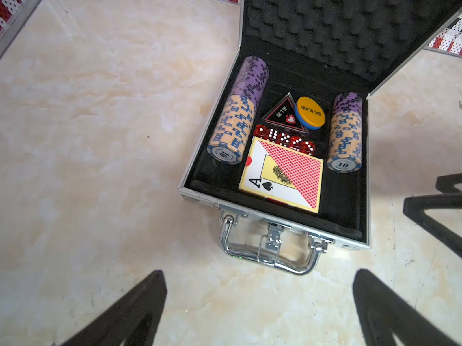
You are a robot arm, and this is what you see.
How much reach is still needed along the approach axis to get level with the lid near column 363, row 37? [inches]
8.4

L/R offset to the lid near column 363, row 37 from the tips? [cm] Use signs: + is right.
+12.8

